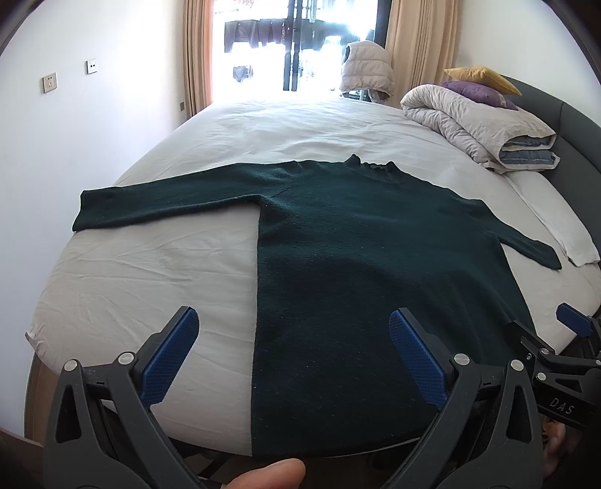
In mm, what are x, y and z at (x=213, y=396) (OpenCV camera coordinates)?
(-88, 168, 202)

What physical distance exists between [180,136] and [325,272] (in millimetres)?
685

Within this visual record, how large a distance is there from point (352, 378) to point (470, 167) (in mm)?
992

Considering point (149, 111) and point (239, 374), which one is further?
point (149, 111)

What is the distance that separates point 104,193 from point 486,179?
51.48 inches

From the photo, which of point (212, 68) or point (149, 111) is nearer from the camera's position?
point (149, 111)

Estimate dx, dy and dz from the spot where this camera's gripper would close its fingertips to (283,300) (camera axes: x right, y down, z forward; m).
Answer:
(-0.012, 0.035, 0.141)

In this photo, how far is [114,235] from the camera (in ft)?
1.196

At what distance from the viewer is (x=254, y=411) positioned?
0.184 m

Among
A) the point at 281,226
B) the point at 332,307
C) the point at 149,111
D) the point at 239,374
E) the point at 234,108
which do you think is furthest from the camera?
the point at 149,111

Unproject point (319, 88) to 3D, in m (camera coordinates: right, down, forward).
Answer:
(0.411, -2.474, 3.133)

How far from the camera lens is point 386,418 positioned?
0.172 metres

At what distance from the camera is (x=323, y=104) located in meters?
1.155

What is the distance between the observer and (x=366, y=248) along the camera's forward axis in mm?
326

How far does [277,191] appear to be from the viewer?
430 millimetres

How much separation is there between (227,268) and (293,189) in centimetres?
20.9

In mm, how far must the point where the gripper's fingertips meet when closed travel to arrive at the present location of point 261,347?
130

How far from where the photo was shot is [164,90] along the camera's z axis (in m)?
1.522

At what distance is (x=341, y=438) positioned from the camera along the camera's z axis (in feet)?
0.533

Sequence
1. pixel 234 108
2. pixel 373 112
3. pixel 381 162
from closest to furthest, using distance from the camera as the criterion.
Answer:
pixel 381 162, pixel 234 108, pixel 373 112

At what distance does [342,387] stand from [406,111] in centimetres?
168.2

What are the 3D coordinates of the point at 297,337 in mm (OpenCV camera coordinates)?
(4, 102, 235)

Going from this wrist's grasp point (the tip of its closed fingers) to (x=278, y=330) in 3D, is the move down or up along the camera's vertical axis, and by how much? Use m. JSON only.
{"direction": "down", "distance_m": 0.062}

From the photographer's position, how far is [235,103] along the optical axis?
1033 millimetres

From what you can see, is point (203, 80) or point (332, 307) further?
point (203, 80)

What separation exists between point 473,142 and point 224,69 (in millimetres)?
3707

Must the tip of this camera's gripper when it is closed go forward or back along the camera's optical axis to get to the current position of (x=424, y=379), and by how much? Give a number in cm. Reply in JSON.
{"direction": "back", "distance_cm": 6.0}
